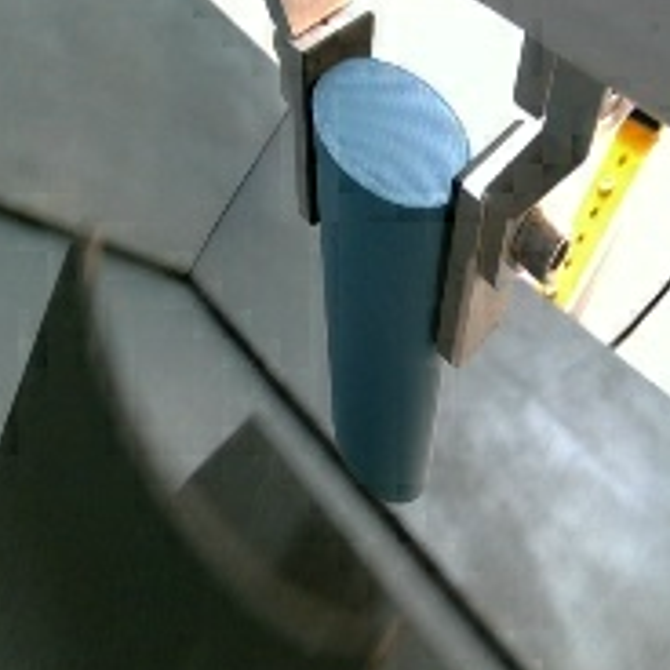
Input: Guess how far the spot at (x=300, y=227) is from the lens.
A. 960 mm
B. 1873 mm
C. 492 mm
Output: C. 492 mm
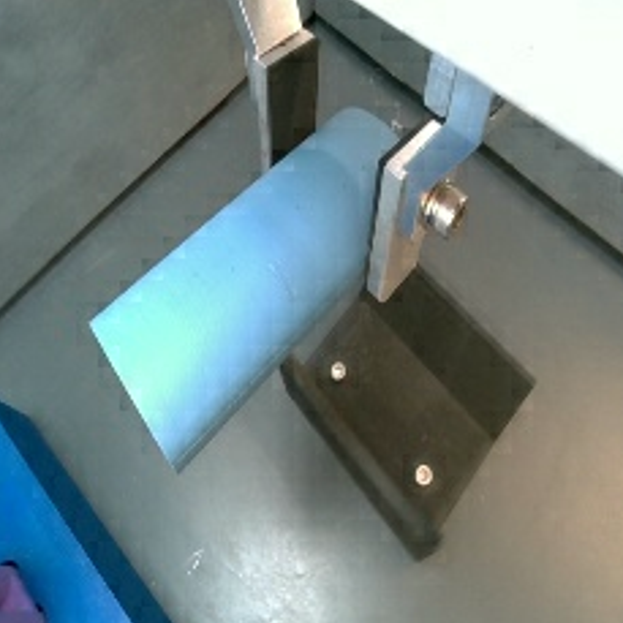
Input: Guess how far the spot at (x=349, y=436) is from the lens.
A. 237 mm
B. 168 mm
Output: A. 237 mm
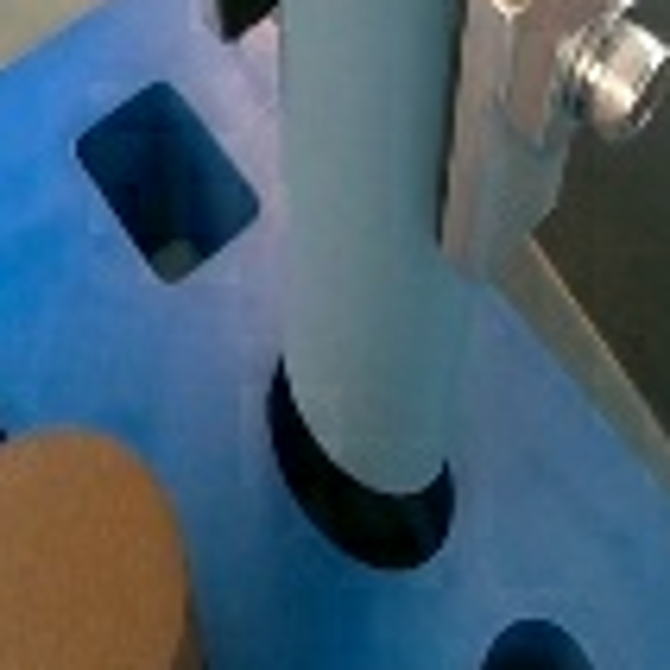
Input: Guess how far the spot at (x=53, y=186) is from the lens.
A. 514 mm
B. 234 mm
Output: B. 234 mm
